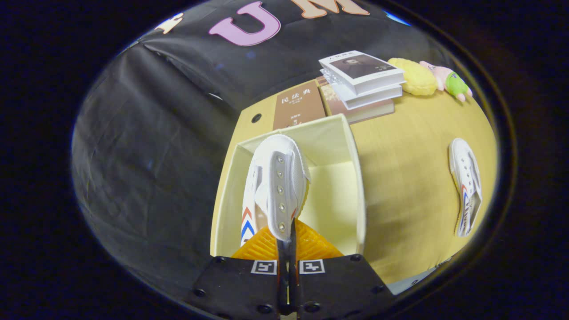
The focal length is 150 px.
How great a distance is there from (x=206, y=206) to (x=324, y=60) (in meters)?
0.923

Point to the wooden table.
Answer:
(413, 178)

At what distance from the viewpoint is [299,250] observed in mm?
89

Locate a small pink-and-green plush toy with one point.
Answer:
(449, 82)

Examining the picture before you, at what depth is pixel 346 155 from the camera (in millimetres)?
268

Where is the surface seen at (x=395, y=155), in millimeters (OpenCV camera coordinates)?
(241, -26, 261)

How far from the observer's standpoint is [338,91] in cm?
32.3

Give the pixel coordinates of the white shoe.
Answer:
(278, 178)

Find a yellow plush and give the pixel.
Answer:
(418,76)

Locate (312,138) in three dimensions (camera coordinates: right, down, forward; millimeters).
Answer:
(39, -49, 224)

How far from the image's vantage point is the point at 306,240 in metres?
0.101

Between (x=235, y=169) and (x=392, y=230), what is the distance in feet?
1.105

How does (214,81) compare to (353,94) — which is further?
(214,81)

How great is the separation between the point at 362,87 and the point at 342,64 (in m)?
0.151

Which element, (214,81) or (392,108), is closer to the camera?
(392,108)

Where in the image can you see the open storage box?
(355, 178)

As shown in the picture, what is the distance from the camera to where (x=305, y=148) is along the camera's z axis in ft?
0.847

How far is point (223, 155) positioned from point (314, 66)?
747 millimetres

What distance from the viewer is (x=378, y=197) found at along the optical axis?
25.2cm

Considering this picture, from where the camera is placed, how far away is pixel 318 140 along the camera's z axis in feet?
0.747

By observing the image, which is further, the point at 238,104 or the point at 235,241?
the point at 238,104

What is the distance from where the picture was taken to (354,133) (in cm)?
33.8
